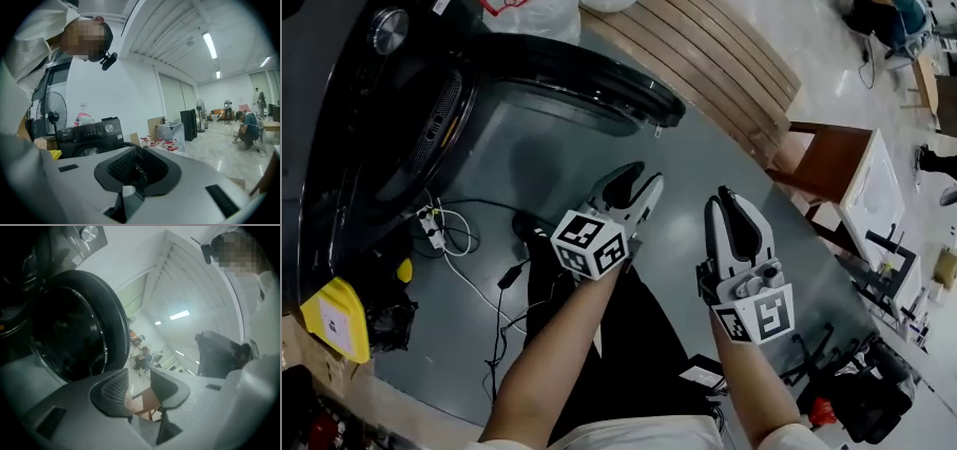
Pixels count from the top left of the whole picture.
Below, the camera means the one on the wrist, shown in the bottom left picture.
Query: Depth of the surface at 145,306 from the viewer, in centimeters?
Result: Maybe 557.2 centimeters.
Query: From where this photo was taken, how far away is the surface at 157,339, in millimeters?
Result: Somewhere near 6346 millimeters.
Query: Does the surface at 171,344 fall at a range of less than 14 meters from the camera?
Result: yes
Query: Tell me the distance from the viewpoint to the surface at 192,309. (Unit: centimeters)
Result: 190.4 centimeters or so.
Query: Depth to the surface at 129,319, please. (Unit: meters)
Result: 3.581 meters or so.
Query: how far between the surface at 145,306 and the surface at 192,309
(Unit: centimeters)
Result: Around 427.0 centimeters, point to point.
